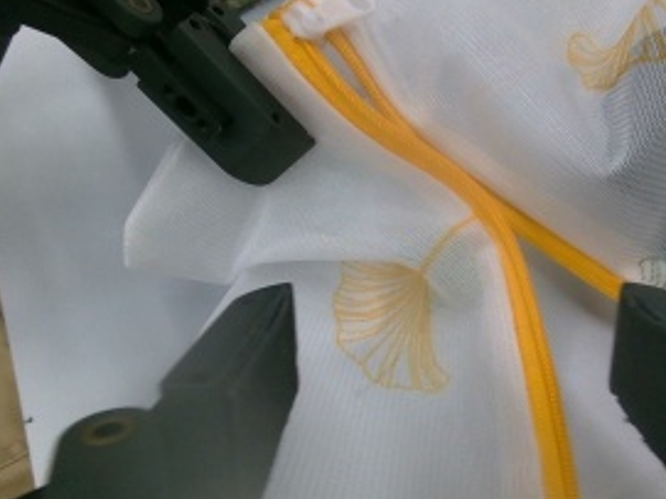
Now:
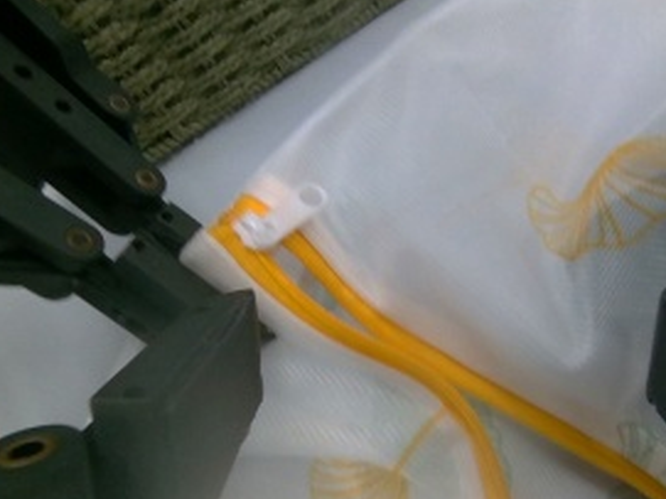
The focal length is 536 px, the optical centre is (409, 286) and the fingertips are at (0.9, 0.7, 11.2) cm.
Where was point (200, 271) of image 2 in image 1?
[248, 63]
